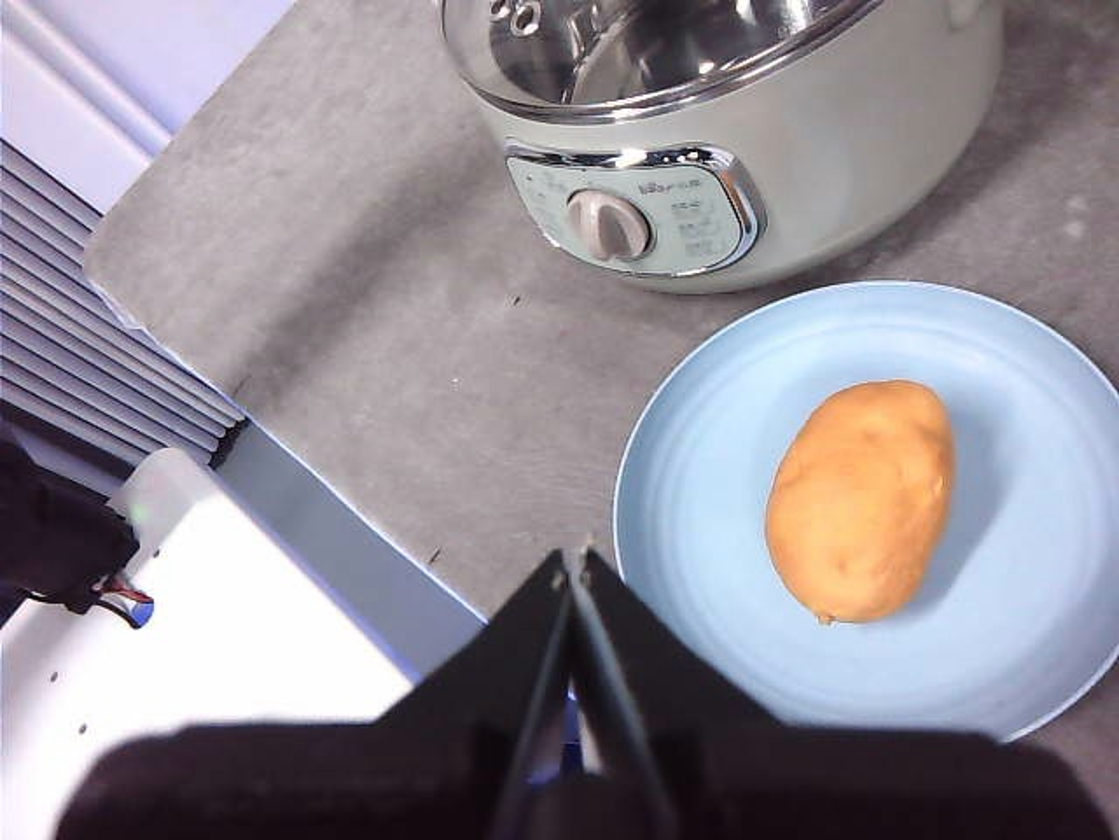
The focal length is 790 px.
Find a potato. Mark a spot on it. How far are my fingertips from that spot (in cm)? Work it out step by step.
Where the fingertips would meet: at (572, 569), depth: about 13.4 cm
Potato: at (857, 515), depth: about 27.4 cm
Ahead = object depth - fingertip depth = 27.4 - 13.4 = 14.0 cm
Right of the fingertips: about 9.8 cm
Down from the fingertips: about 0.8 cm
Total distance = sqrt(ahead^2 + right^2 + down^2) = sqrt(14.0^2 + 9.8^2 + 0.8^2) = 17.1 cm
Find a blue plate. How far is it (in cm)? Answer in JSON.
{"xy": [1007, 630], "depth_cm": 28.7}
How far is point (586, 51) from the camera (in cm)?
42.1
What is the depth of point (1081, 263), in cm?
34.1
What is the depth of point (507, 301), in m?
0.470
